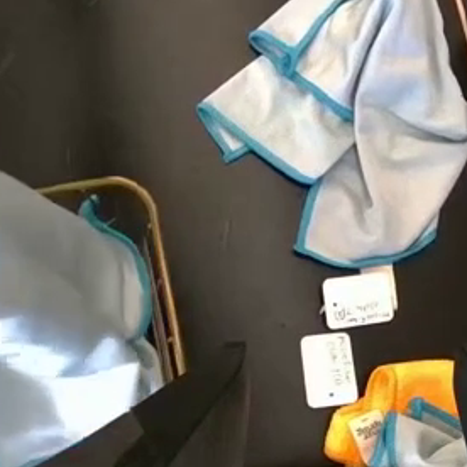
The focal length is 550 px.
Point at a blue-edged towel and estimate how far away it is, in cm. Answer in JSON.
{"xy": [342, 105], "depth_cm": 40.2}
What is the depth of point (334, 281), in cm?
39.2
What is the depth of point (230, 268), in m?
0.392
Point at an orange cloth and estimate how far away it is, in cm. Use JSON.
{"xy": [413, 379], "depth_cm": 37.0}
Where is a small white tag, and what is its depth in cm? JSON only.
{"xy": [327, 347], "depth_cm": 38.9}
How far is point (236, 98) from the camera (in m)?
0.410
